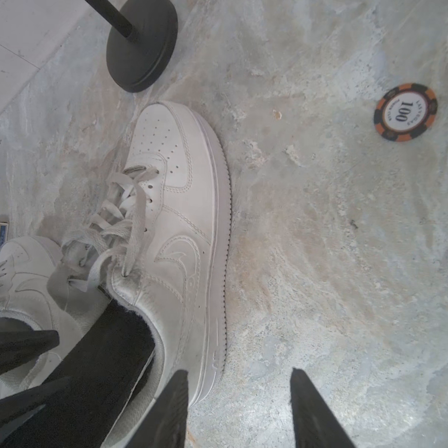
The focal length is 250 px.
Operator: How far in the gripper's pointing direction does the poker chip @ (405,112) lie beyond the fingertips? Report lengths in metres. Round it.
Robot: 0.15
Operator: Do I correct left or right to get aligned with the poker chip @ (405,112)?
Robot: right
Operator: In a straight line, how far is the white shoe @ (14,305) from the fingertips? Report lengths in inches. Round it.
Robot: 13
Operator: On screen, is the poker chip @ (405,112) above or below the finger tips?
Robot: above
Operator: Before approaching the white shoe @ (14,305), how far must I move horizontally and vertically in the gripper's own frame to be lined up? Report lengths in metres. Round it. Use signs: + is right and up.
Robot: [-0.26, -0.10]
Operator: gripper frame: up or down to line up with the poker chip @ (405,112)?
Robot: up
